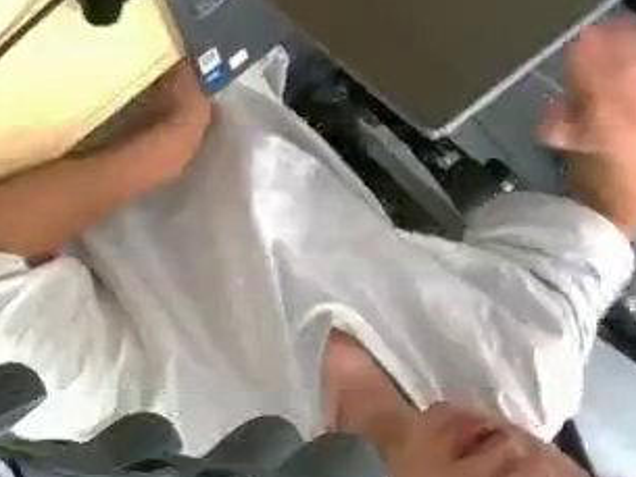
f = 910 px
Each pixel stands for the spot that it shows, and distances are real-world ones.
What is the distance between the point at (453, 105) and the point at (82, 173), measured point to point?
Best guess: 37.7 centimetres.
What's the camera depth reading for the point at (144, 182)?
I'd estimate 67.9 centimetres.
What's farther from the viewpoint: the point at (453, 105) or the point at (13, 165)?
The point at (13, 165) is the farther one.
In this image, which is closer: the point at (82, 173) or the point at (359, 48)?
That would be the point at (359, 48).
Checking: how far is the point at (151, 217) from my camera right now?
I'd say 68.7 centimetres.
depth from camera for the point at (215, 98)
The camera is 71.8 centimetres from the point at (215, 98).
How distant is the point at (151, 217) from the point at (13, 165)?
I get 12.0 centimetres.
